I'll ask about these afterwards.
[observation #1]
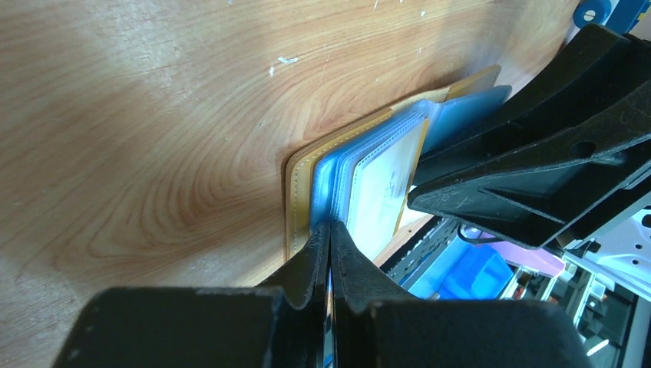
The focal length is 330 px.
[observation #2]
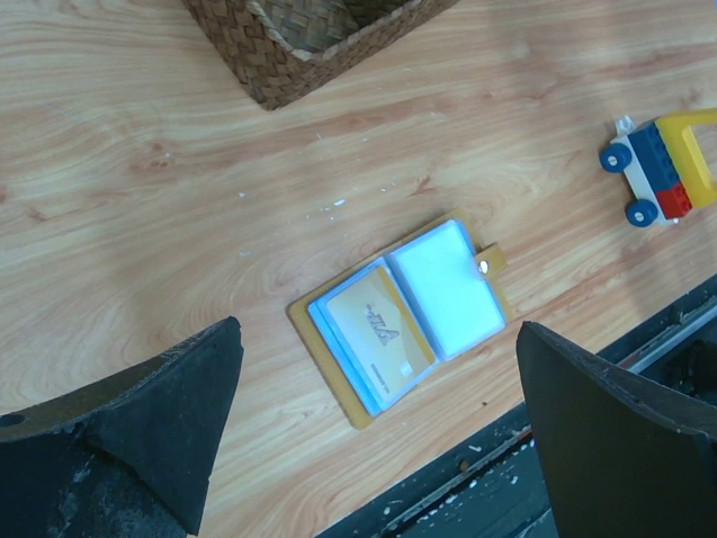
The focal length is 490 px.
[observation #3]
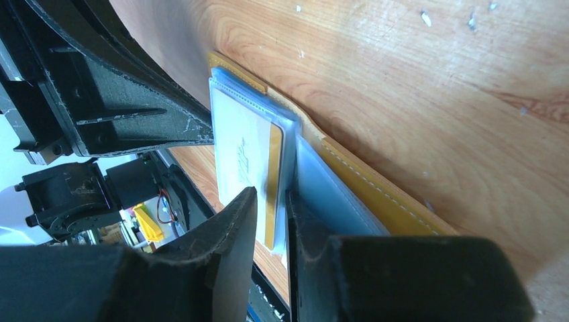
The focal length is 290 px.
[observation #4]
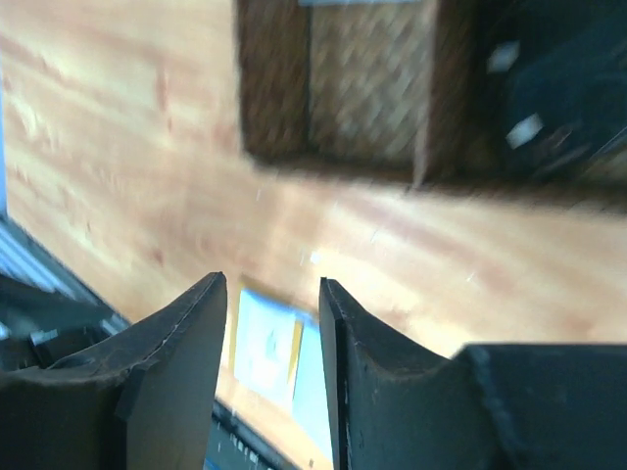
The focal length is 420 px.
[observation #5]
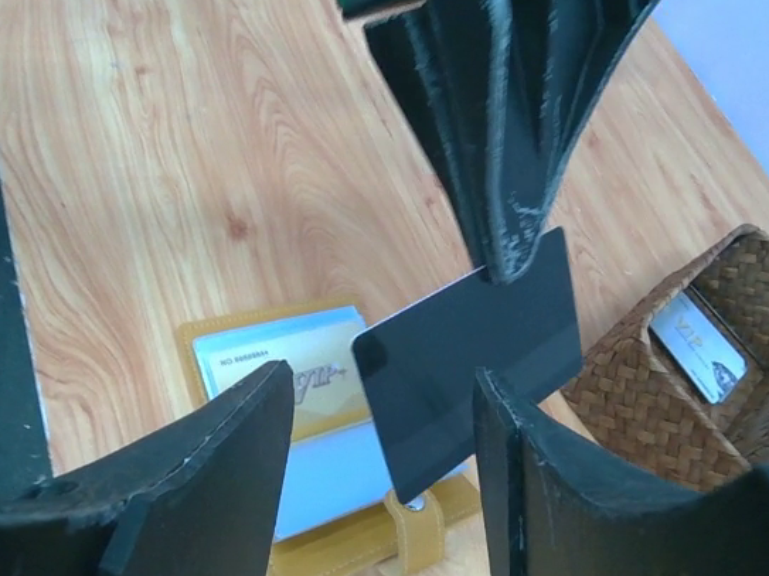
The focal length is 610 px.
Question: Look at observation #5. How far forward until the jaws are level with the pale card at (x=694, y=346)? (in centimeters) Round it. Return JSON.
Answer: {"answer_cm": 19}

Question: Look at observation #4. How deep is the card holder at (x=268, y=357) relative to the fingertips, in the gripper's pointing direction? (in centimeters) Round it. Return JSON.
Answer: {"answer_cm": 7}

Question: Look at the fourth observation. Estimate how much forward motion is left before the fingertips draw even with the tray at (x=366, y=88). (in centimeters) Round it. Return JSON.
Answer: {"answer_cm": 16}

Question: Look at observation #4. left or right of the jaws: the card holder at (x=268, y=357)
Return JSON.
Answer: {"answer": "left"}

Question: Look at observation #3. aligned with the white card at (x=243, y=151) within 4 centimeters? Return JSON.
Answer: {"answer": true}

